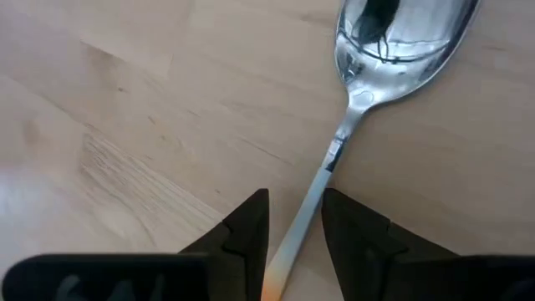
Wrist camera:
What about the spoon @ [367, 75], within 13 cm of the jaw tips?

Yes.

